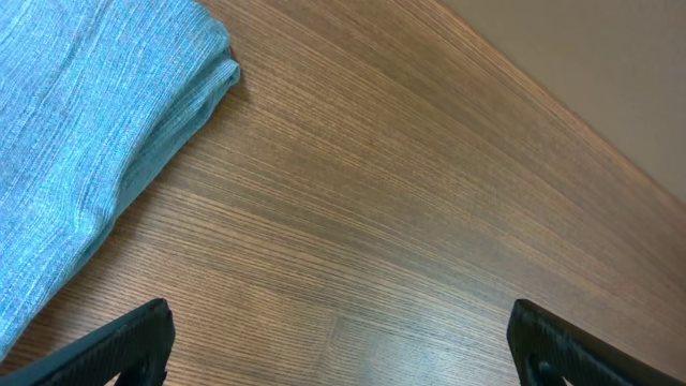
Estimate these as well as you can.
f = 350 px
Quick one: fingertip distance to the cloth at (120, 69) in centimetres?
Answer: 16.0
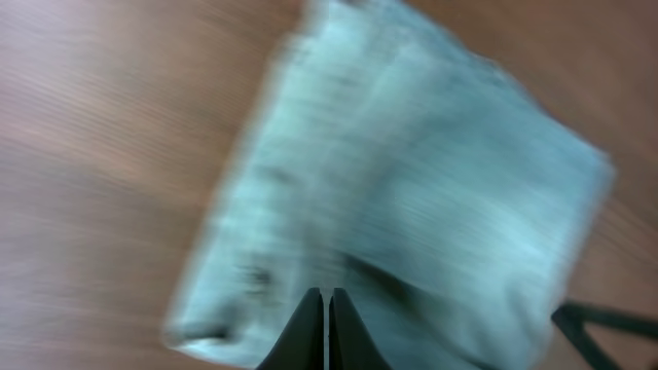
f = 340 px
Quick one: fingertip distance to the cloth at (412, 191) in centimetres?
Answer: 14.9
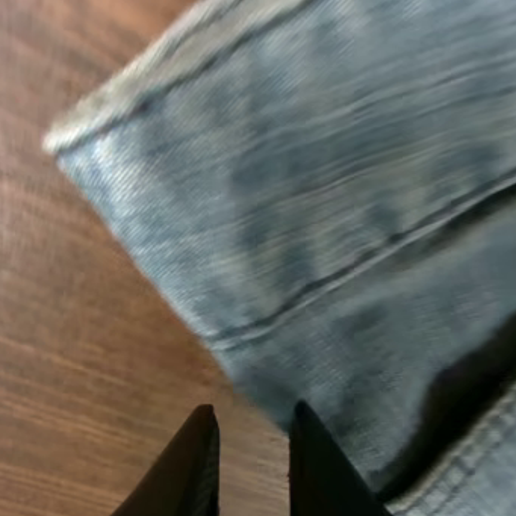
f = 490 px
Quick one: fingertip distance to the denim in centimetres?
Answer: 5.6
